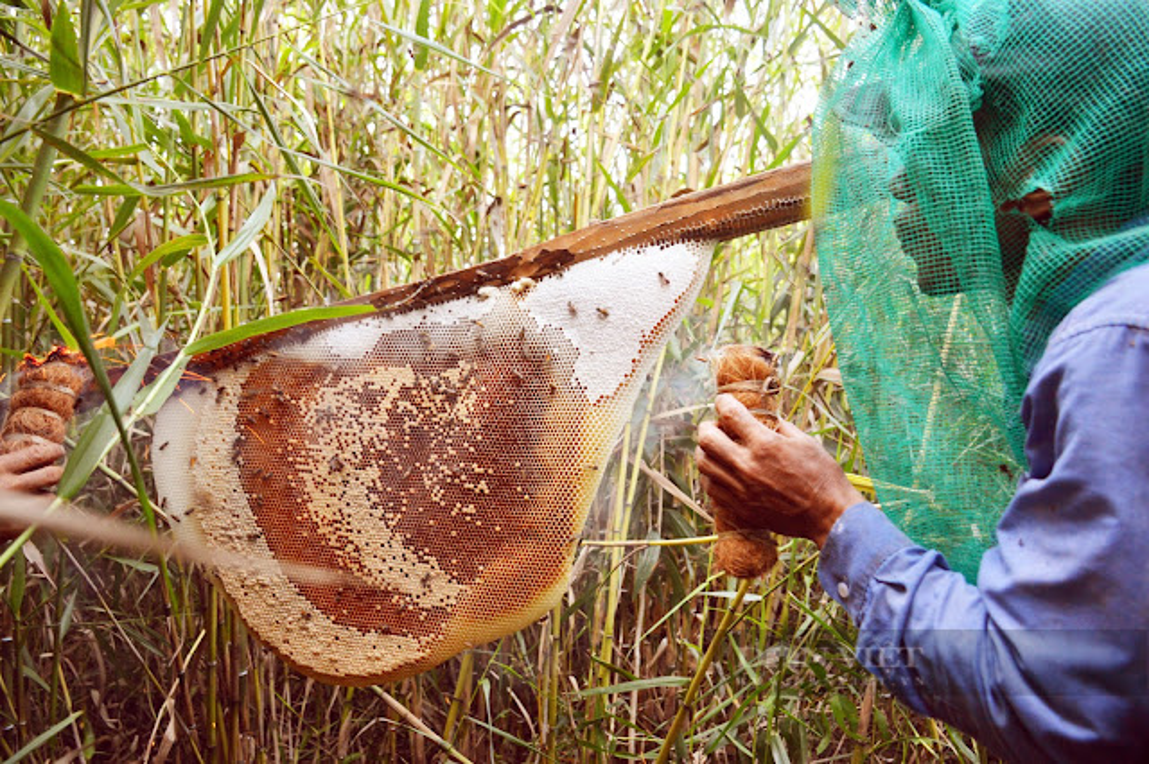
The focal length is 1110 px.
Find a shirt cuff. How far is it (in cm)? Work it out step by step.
Location: (857, 555)
Opposite edges: (839, 603), (877, 508)
Span in pixels = sqrt((877 - 839)^2 + (603 - 508)^2) = 102 px
Physical span: about 8.5 cm
Depth = focal length * physical span / span in pixels = 1110 * 8.5 / 102 = 92.5 cm
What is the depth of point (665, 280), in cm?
109.2
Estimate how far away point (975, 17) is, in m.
0.904
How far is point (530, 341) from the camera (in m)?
1.121
